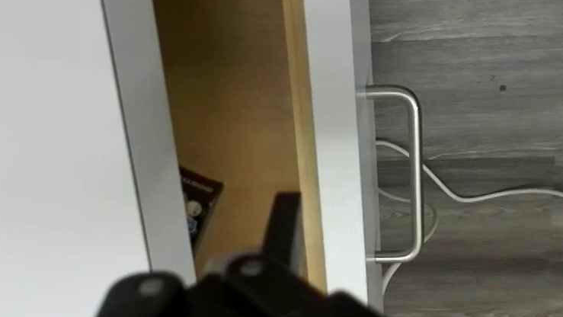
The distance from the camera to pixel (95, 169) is 200 millimeters.
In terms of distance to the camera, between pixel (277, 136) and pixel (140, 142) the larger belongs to pixel (277, 136).
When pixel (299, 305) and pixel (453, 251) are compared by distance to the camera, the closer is pixel (299, 305).
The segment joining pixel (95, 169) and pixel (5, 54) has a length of 46 millimeters.
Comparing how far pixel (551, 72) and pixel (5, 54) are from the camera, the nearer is pixel (5, 54).
